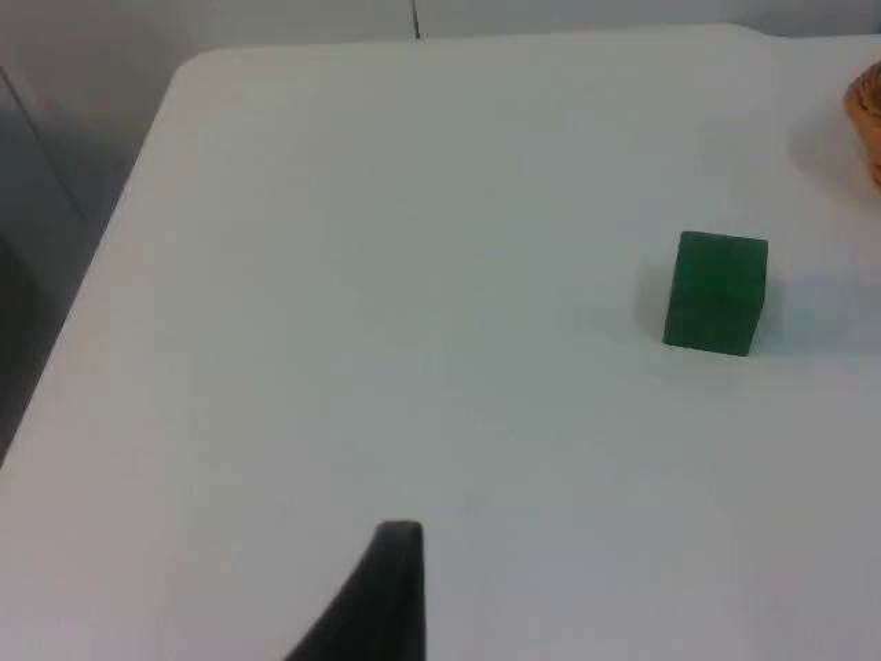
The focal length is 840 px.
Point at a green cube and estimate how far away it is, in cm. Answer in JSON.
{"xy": [717, 296], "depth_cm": 46.7}
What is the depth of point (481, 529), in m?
0.439
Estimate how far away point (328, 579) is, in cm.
42.8
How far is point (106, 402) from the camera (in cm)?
51.2
